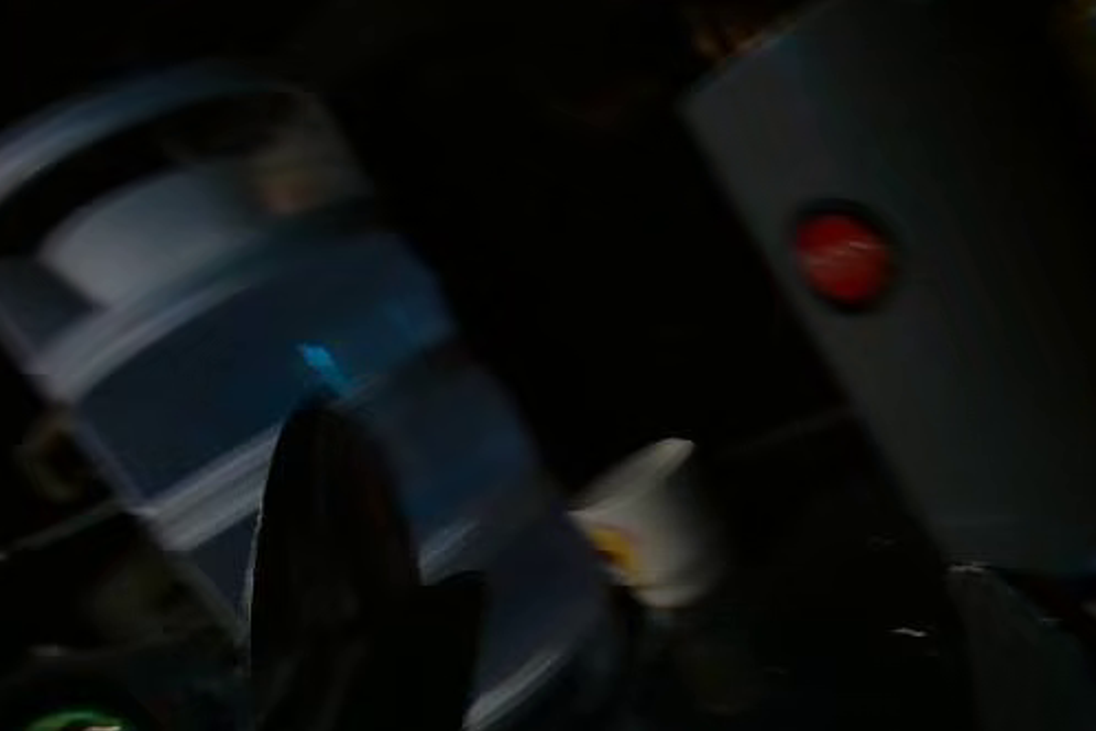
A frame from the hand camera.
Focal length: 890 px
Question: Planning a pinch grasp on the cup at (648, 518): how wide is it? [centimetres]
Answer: approx. 7 cm

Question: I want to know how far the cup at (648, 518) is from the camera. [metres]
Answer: approx. 0.53 m

